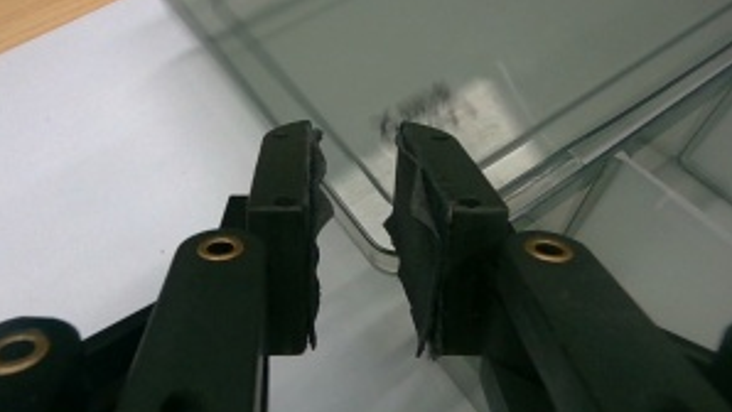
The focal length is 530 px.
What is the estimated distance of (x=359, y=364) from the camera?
133mm

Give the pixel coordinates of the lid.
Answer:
(536, 18)

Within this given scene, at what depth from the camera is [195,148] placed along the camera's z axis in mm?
168

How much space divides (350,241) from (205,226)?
0.141 feet

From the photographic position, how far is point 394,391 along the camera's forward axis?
0.426 ft

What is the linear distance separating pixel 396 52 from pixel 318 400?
11.6 cm

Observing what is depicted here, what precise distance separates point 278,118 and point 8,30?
0.164m

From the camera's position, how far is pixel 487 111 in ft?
0.545

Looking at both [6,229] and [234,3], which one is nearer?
[6,229]

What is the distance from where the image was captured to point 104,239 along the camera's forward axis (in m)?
0.150

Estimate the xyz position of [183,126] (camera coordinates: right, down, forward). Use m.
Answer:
(-0.062, -0.027, 0.173)

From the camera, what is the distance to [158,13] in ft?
0.668

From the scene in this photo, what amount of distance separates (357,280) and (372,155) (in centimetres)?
3.8

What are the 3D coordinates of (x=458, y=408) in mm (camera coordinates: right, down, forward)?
(21, 47, 128)

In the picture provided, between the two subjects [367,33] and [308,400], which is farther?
[367,33]

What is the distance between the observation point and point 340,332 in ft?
0.451

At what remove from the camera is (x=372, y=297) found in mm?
142
